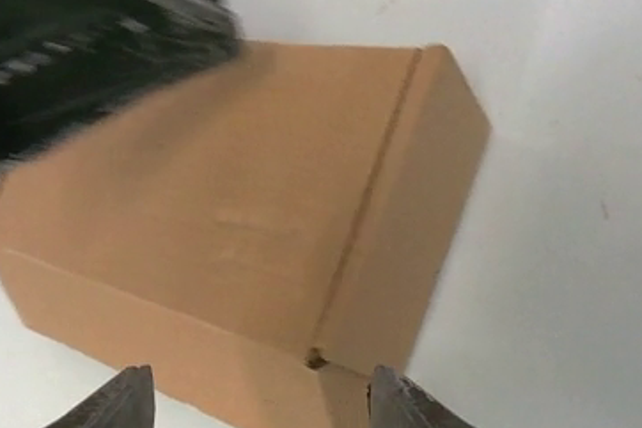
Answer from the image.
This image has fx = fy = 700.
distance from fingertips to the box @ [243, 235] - 0.066 meters
